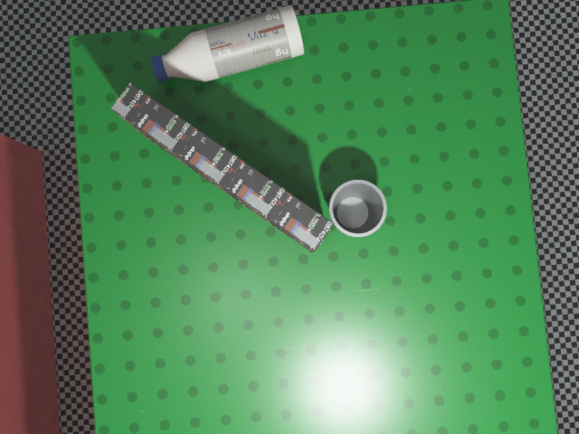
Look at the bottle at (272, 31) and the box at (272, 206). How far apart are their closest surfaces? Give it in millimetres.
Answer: 34 mm.
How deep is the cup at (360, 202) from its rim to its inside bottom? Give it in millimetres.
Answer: 65 mm.
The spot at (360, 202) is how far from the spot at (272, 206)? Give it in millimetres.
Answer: 178 mm.
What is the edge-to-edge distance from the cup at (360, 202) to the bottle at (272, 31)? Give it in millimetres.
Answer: 165 mm.
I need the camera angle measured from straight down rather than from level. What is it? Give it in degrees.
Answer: 4 deg.
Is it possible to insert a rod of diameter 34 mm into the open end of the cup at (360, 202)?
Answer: Yep.
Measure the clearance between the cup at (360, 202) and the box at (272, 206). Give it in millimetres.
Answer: 6 mm.
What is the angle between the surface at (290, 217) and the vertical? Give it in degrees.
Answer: 90 deg.
